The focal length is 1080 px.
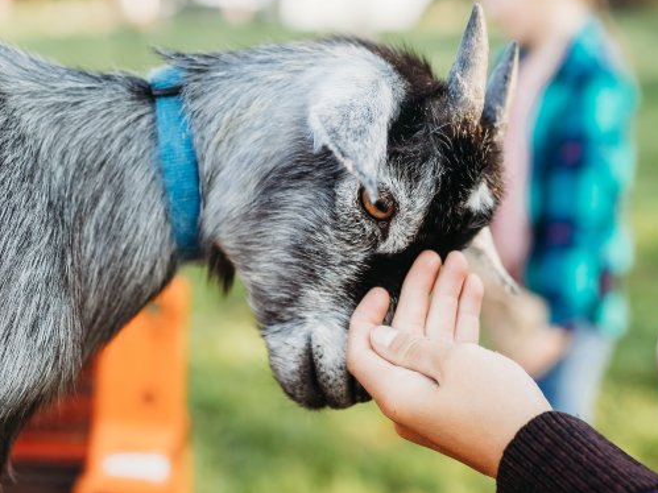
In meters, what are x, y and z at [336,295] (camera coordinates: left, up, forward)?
(-0.01, -0.08, 1.85)

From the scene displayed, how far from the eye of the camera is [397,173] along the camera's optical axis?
6.02 feet

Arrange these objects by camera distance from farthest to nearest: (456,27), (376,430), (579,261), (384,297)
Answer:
1. (456,27)
2. (376,430)
3. (579,261)
4. (384,297)

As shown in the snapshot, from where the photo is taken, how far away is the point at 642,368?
18.9 feet

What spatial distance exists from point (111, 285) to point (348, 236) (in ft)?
1.36

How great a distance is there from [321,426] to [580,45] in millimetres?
2529

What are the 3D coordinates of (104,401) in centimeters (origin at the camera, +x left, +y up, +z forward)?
(52, -36, 249)

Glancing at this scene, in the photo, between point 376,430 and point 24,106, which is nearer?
point 24,106

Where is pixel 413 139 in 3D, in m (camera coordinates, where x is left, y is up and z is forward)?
(-0.14, 0.18, 1.86)

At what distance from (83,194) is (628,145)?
2062mm

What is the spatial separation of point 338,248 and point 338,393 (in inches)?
9.6

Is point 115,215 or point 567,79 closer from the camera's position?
point 115,215

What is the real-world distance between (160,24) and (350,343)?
2963cm

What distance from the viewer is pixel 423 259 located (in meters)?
1.67

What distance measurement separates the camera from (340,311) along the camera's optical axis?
184 centimetres

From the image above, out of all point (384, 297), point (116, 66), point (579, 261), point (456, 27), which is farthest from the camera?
point (456, 27)

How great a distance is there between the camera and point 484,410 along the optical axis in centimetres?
129

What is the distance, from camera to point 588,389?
3436mm

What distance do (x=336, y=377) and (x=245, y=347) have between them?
452 centimetres

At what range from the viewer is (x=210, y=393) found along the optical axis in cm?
559

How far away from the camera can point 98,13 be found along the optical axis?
1346 inches

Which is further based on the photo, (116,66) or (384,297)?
(116,66)

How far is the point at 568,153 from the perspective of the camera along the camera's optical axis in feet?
10.7
